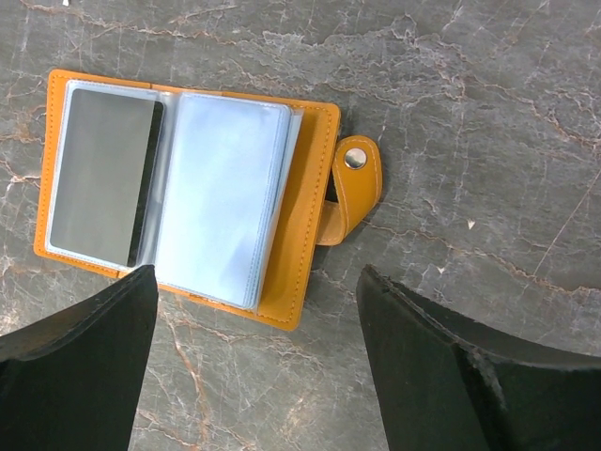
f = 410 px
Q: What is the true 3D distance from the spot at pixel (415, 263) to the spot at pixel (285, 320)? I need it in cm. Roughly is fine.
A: About 6 centimeters.
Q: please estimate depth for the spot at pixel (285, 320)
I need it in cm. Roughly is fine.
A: About 19 centimeters.
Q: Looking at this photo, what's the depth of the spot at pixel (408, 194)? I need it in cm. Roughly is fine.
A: About 19 centimeters.
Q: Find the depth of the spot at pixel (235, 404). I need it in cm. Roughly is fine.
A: About 21 centimeters.
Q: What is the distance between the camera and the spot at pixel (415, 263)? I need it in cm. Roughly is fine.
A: About 19 centimeters.
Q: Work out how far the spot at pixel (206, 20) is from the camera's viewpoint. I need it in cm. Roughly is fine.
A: About 20 centimeters.
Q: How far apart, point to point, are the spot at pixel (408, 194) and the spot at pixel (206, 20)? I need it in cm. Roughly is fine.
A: About 13 centimeters.
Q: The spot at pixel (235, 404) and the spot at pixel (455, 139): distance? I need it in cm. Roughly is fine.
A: About 17 centimeters.
